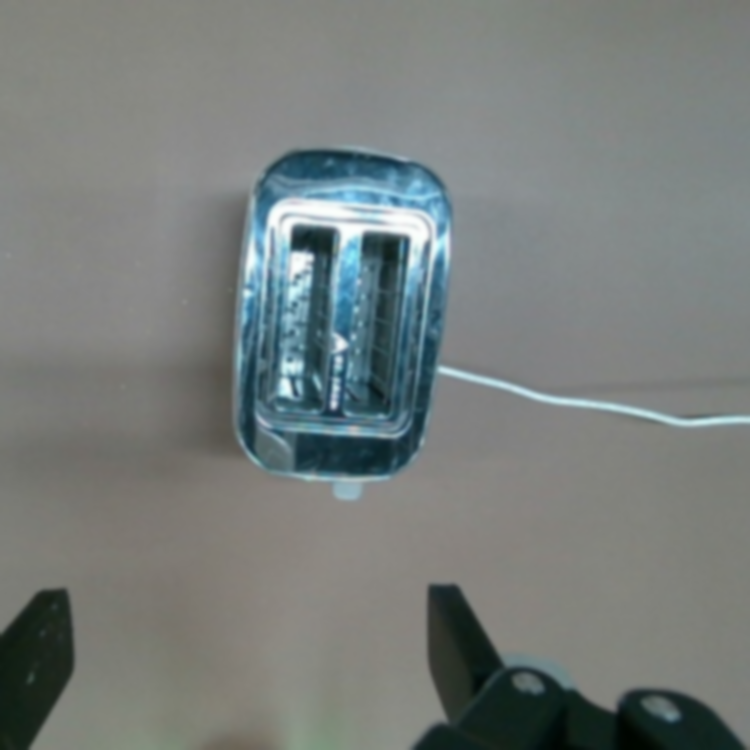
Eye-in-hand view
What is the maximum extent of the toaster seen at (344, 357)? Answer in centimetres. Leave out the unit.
24.4

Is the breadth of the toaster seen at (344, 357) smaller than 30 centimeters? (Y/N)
Y.

